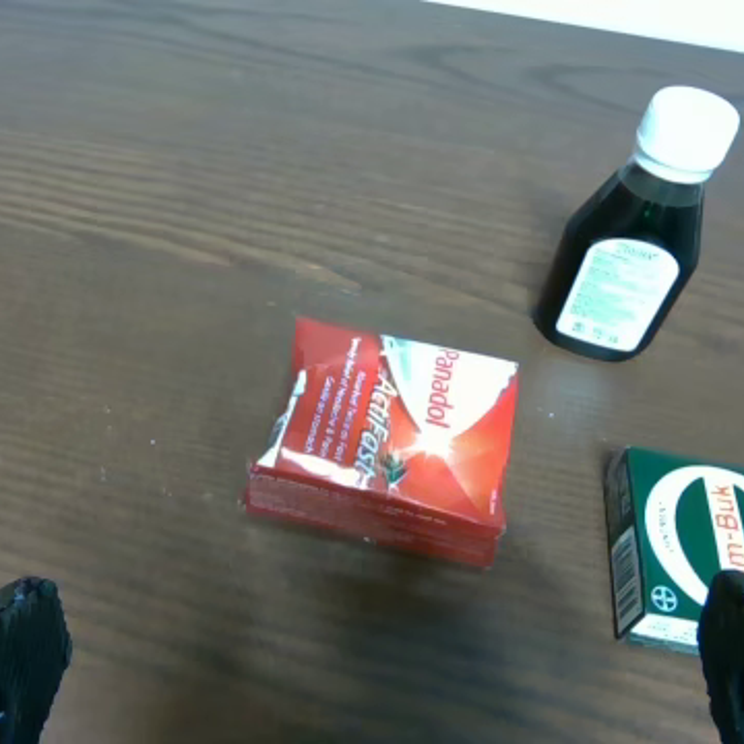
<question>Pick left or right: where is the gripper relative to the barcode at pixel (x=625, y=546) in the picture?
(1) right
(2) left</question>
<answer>(2) left</answer>
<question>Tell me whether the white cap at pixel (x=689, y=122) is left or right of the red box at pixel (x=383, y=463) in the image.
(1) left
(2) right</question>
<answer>(2) right</answer>
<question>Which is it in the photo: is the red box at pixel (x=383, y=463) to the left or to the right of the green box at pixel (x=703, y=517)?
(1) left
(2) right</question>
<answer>(1) left</answer>
